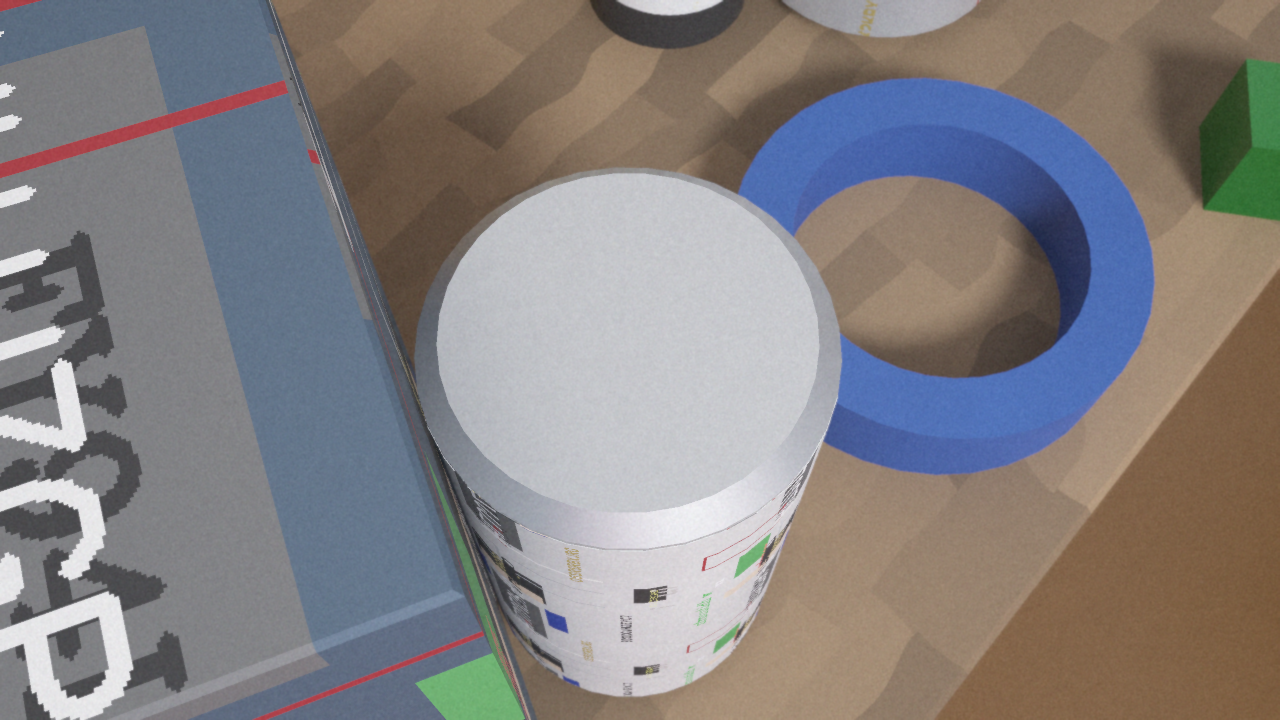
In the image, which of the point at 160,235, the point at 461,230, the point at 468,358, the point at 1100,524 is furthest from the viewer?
the point at 1100,524

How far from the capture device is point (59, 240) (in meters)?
0.121

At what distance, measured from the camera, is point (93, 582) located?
0.346ft

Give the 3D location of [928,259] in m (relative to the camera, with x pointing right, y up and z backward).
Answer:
(0.080, 0.028, -0.326)

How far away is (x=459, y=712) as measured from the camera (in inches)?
5.73

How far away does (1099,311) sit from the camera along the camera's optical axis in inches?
11.49

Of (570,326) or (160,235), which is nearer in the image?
(160,235)

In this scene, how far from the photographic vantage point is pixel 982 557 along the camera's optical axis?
0.947ft

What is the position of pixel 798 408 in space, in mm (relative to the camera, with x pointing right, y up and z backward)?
(23, -7, -173)

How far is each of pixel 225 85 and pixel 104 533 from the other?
0.052 metres

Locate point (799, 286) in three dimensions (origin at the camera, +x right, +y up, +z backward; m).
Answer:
(0.025, 0.011, -0.182)

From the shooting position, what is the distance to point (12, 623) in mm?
104

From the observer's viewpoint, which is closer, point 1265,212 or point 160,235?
point 160,235

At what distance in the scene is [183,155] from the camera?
126 mm

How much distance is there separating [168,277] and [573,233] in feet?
0.253

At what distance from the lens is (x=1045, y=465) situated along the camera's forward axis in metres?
0.299

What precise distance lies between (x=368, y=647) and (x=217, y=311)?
0.122ft

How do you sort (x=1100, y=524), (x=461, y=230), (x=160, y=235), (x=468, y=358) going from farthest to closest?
(x=1100, y=524) → (x=461, y=230) → (x=468, y=358) → (x=160, y=235)

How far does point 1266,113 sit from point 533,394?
0.786 ft

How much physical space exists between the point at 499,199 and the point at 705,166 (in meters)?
0.060

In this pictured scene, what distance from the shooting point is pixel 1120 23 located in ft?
1.195

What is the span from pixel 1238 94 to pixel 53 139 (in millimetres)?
303

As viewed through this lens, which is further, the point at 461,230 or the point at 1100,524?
the point at 1100,524
